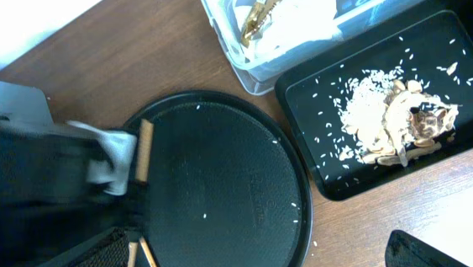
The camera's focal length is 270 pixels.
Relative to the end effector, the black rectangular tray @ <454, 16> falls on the right.
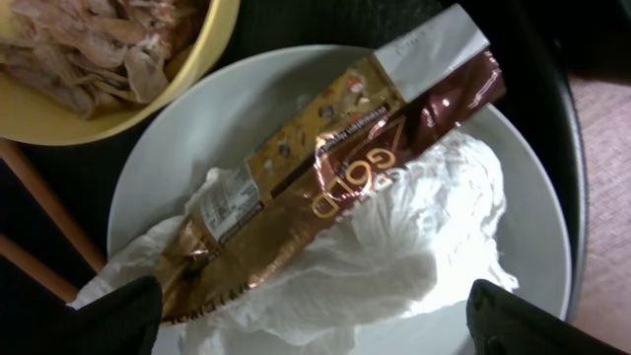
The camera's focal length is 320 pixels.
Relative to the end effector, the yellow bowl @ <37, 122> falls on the left.
